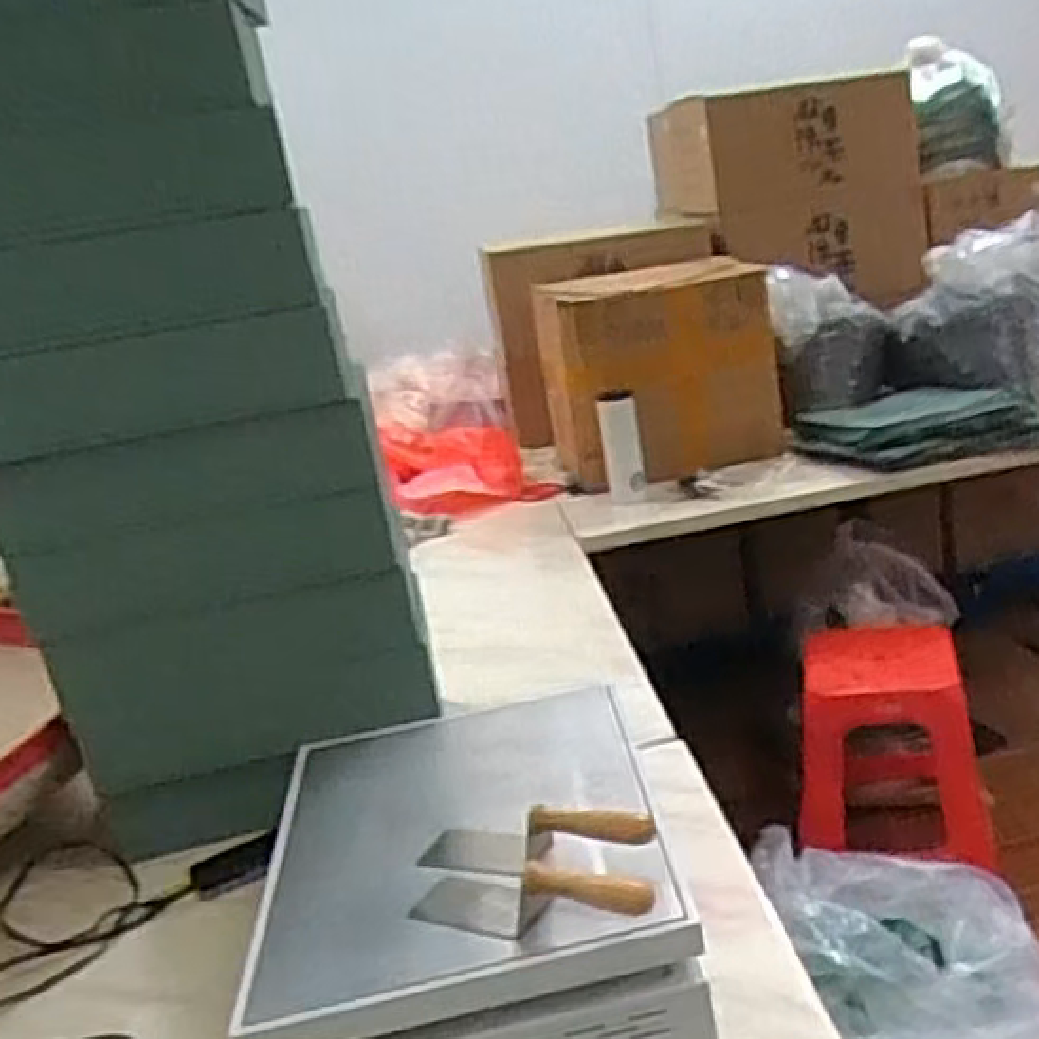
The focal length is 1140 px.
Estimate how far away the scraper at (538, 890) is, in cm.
80.0
